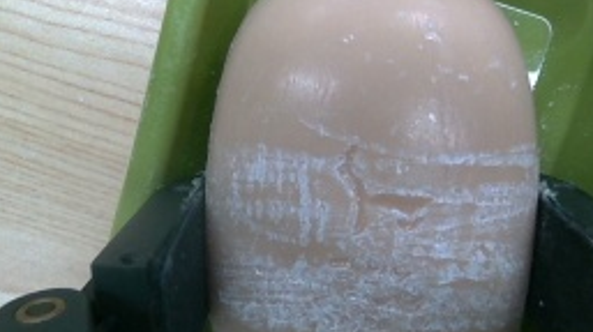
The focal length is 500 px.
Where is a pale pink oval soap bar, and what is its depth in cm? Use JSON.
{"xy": [372, 167], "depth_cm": 7.0}
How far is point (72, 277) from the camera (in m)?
0.126
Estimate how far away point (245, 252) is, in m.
0.078
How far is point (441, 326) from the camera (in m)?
0.077
